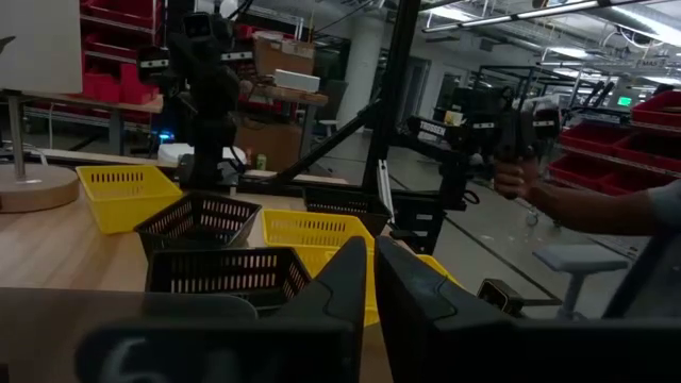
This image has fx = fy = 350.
Along the viewing direction, how far away is the surface at 133,105, in centimetres?
Roughly 224.6 centimetres.
How far do you reckon the surface at 503,61 is from the surface at 311,218, in centimetres?
The distance is about 449.5 centimetres.
Do you think the surface at 237,359 or the surface at 311,218 is closer to the camera?
Going with the surface at 237,359.
Which of the surface at 503,61 and the surface at 184,218 is the camera farther from?
Looks like the surface at 503,61.
Please report the distance between the lens and the surface at 145,109. (Unit: centimetres)
Somewhere near 231.2 centimetres.
What's the camera's distance to the surface at 153,63, in centimetres?
The surface at 153,63 sits about 51.8 centimetres away.
